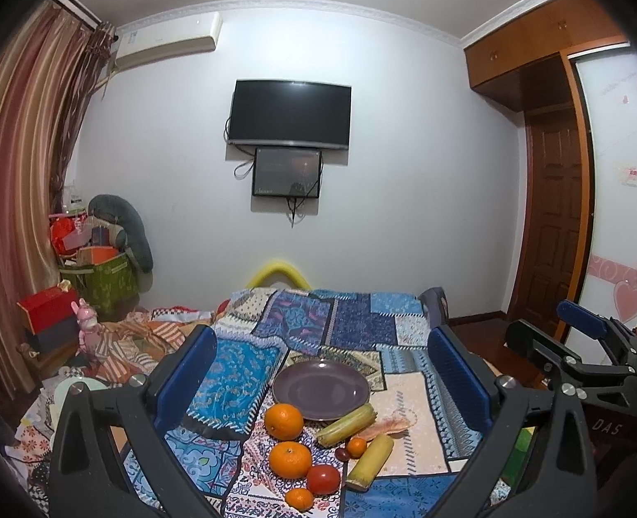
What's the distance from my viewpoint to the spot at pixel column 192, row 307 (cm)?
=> Roughly 156 cm
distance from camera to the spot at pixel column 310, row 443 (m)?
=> Roughly 0.34 m
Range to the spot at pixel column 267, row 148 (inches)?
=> Roughly 53 in
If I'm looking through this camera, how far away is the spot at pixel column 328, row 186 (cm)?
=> Roughly 152 cm
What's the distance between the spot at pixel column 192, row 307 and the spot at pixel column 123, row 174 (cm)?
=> Roughly 105 cm
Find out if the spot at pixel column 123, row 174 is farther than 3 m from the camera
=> No
